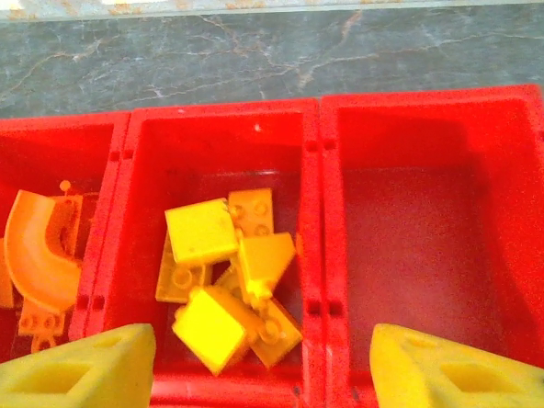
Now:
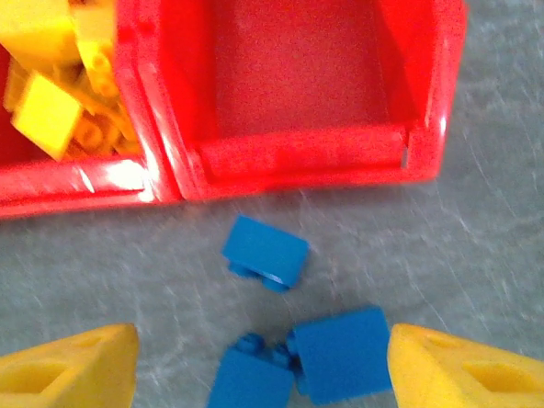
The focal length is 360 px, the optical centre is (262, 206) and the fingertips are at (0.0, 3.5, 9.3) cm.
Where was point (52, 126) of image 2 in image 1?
[213, 342]
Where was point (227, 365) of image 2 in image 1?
out of view
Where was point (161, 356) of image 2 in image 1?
out of view
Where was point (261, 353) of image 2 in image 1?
out of view
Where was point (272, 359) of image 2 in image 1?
out of view
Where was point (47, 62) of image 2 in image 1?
[199, 263]
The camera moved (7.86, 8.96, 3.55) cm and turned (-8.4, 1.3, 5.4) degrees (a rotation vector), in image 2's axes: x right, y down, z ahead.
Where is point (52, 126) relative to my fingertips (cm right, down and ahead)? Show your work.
Match in image 1: (213, 342)
Lens distortion: small
With the camera's turn undone = (213, 342) rotated by (8.4, -1.3, -5.4) degrees = (217, 289)
Parallax in x = 217 − 52 = 165 px
Pixels from centre = 217 − 262 = -45 px
Depth = (focal length × move right − pixels from centre × move ahead) / parallax = (360 × 7.86 − (-45) × 3.55) / 165 = (2829.6 − (-159.75)) / 165 = 2989.35 / 165 = 18.1 cm
Right of the camera ≈ -10.7 cm
Down from the camera ≈ -4.1 cm
From the fingertips = (right, down, depth) − fingertips = (-10.7, -4.1, 18.1) − (0.0, 3.5, 9.3) = (-10.7, -7.6, 8.8) cm
Between the fingers? no
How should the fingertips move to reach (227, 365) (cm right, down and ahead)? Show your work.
Match in image 1: out of view, so can't triangulate
Depth ≈ 15.4 cm
Right of the camera = (x − centre x) × depth / focal length = (227 − 262) × 15.4 / 360 = -1.5 cm
Down from the camera = (y − centre y) × depth / focal length = (365 − 206) × 15.4 / 360 = 6.8 cm
From the fingertips = (right, down, depth) − fingertips = (-1.5, 6.8, 15.4) − (0.0, 3.5, 9.3) = (-1.5, 3.3, 6.1) cm
Between the fingers? no
